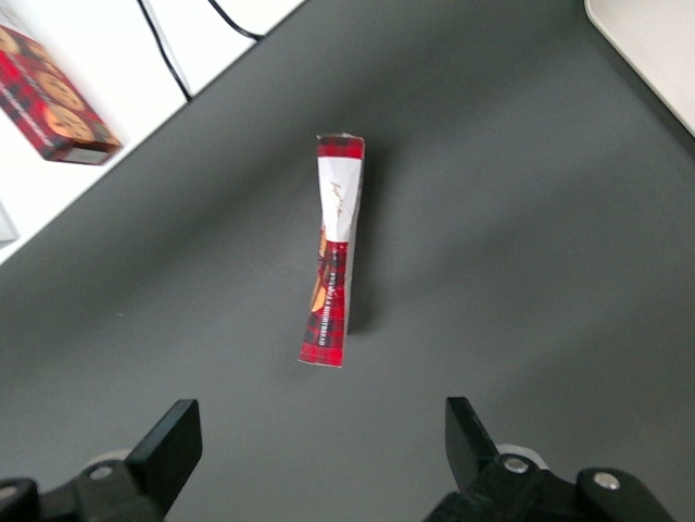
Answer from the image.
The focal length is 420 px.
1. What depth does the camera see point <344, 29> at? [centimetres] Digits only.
45
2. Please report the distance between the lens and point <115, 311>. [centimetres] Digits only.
52
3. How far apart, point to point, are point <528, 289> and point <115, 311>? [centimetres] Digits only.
49
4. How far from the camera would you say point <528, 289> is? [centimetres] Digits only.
47
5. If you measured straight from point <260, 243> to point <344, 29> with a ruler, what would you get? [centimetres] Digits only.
25
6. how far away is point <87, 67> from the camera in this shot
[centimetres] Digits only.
48
